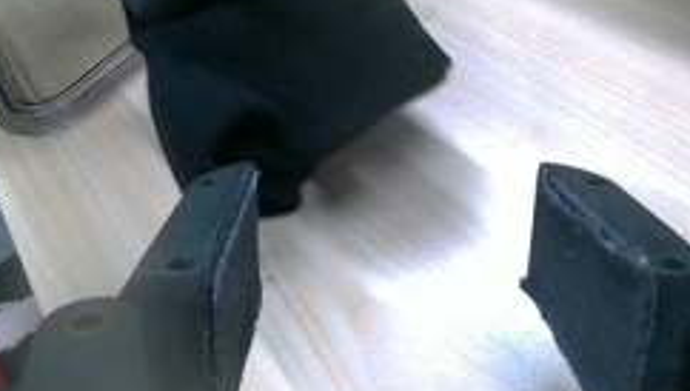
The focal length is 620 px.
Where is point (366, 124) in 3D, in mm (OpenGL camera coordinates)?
(5, 17, -151)

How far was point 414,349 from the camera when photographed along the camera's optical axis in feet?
0.458

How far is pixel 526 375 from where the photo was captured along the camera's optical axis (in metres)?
0.129

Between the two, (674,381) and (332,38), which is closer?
(674,381)

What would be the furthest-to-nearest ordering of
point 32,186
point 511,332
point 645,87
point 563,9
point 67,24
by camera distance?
1. point 67,24
2. point 32,186
3. point 563,9
4. point 645,87
5. point 511,332

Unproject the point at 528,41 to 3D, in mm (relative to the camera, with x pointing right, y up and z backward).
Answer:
(53, 45, -177)

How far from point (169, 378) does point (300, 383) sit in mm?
76

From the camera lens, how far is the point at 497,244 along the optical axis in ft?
0.481

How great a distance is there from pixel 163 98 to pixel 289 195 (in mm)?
40

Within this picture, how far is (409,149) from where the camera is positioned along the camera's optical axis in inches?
6.71

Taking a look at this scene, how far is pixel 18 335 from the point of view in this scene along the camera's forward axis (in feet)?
0.929

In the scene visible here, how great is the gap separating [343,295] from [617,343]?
83mm

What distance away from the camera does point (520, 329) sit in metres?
0.134

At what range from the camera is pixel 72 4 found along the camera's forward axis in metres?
0.277

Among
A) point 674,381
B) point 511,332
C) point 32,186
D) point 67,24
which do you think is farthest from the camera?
point 67,24

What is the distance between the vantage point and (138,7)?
0.502 ft

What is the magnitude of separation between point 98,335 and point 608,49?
15.0 centimetres

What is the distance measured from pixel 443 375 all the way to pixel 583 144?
6.6cm

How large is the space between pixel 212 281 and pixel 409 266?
84mm

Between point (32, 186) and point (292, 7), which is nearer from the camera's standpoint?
point (292, 7)

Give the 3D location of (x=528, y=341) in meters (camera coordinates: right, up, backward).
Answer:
(0.039, -0.031, -0.132)

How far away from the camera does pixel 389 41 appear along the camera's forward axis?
0.484ft

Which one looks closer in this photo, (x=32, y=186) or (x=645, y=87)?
(x=645, y=87)
